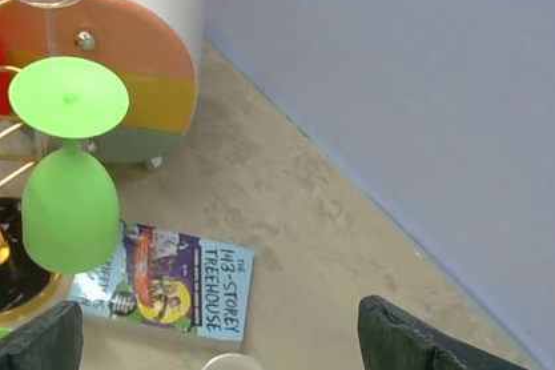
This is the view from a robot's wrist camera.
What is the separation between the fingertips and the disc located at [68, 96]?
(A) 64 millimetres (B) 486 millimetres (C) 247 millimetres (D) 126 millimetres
C

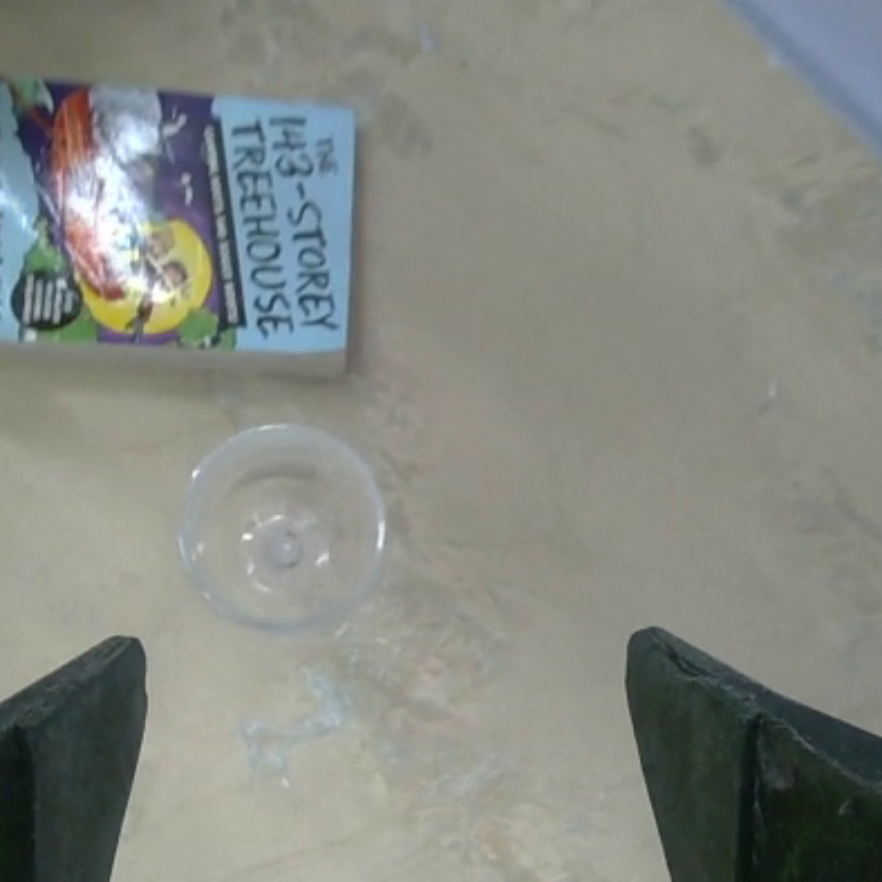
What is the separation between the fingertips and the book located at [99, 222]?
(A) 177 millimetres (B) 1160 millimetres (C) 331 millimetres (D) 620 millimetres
C

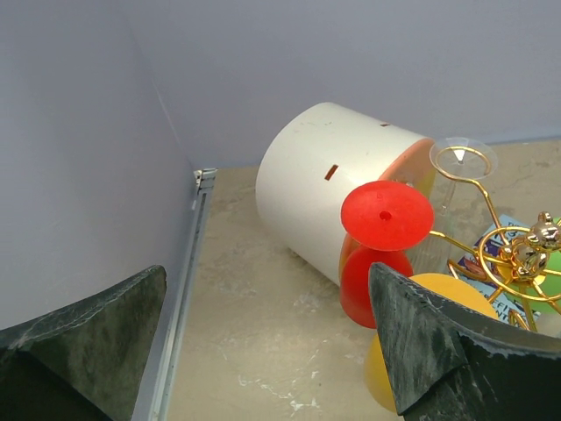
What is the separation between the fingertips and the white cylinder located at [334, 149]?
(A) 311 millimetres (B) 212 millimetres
A

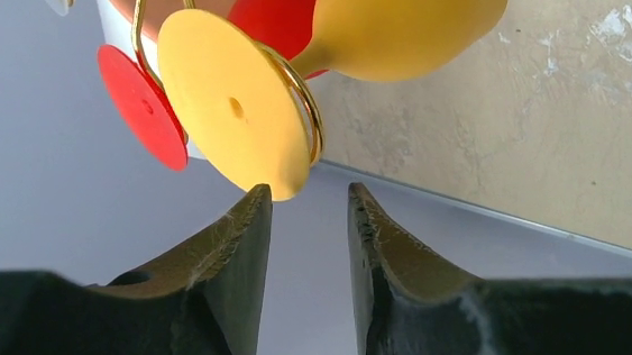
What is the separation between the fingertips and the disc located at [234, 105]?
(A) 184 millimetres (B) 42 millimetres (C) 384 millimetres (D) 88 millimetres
B

